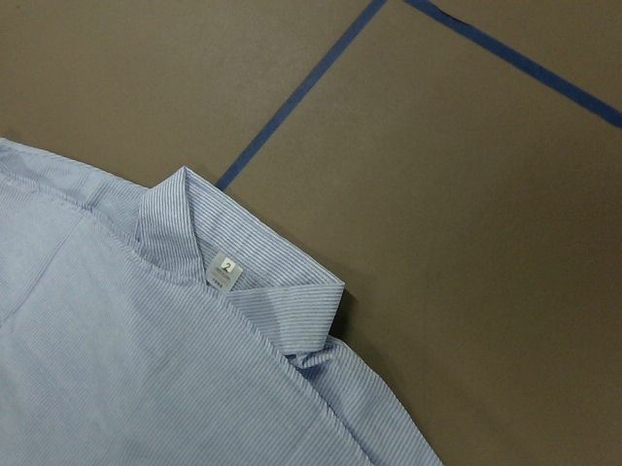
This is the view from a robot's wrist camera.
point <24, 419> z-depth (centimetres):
35.4
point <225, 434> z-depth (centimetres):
31.4
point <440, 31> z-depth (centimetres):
33.3
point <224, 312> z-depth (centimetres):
33.2
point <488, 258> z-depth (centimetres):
29.2
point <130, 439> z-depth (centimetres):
33.0
